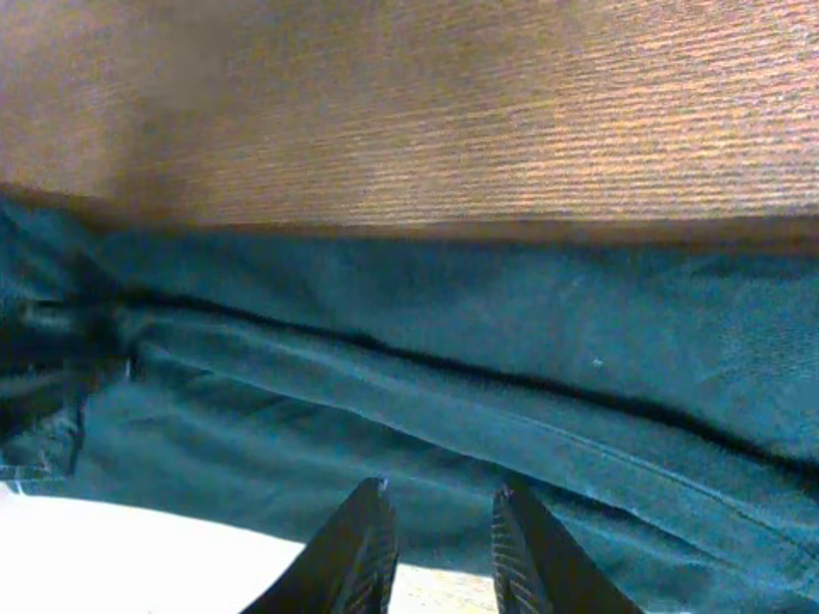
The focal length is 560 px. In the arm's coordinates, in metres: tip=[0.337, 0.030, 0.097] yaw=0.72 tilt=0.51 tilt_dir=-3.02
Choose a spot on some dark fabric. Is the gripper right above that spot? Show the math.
Dark fabric: at (720, 398)
Spot straight below the gripper: (568, 368)
Offset right in the picture ~ 0.046 m
Offset up in the picture ~ -0.003 m
Picture right, in the arm's axes = (cos(yaw), sin(yaw)) = (cos(0.72), sin(0.72)) = (0.752, 0.659)
Picture up, in the arm's axes = (-sin(yaw), cos(yaw)) = (-0.659, 0.752)
Move = offset right * picture right + offset up * picture up = 0.046 * (0.752, 0.659) + (-0.003) * (-0.659, 0.752) = (0.037, 0.028) m
Goal = tip + move = (0.337, 0.030) + (0.037, 0.028) = (0.374, 0.058) m
Distance to move = sqrt(0.037**2 + 0.028**2) = 0.046 m
Lined up (within 0.02 m)? 0.046 >= 0.02, so no
